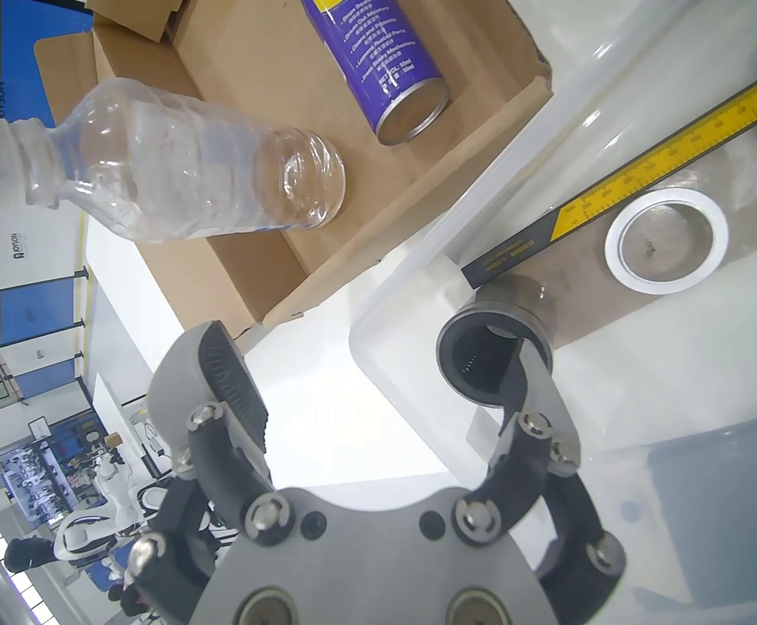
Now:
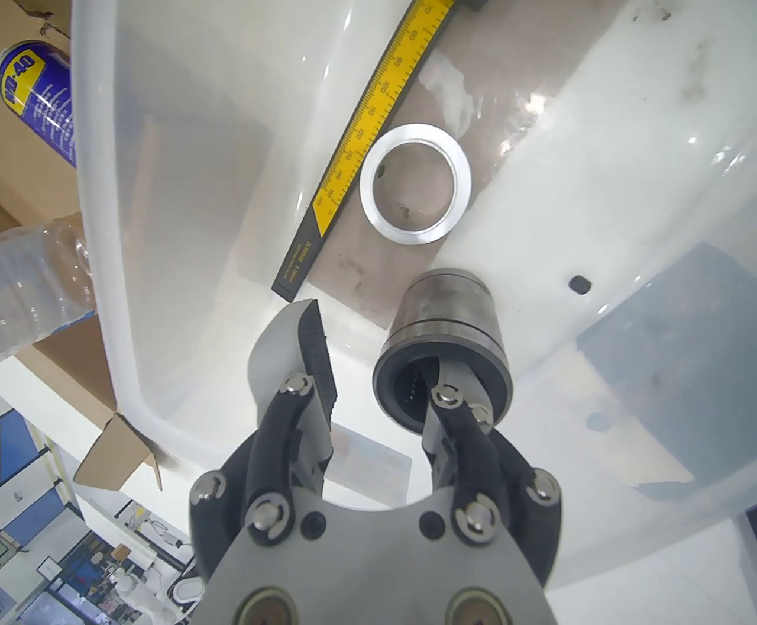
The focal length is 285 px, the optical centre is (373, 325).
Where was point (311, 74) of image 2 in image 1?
[623, 96]
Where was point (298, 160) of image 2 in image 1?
[564, 163]
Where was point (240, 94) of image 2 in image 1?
hidden
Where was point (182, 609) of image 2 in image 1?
[144, 513]
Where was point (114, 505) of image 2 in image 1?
[126, 395]
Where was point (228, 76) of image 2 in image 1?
hidden
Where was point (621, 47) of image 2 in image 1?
out of view
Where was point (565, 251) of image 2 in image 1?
out of view
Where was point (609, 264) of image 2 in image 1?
out of view
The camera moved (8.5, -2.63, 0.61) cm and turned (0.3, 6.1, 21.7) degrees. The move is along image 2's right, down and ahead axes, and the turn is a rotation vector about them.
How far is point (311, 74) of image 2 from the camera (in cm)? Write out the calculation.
Match in image 1: (623, 96)
Lens distortion: too large to triangulate
Estimated depth ≈ 12.4 cm
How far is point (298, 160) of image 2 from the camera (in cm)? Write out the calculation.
Match in image 1: (564, 163)
Lens distortion: too large to triangulate
Estimated depth ≈ 14.4 cm
